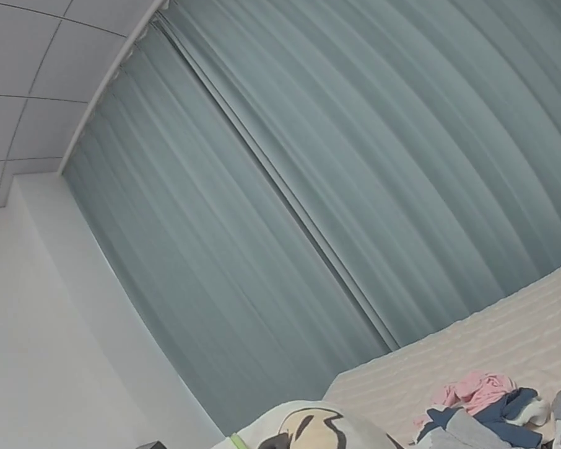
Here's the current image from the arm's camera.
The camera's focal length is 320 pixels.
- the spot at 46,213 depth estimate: 2.3m
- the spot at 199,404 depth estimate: 2.3m
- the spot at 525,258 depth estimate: 1.2m
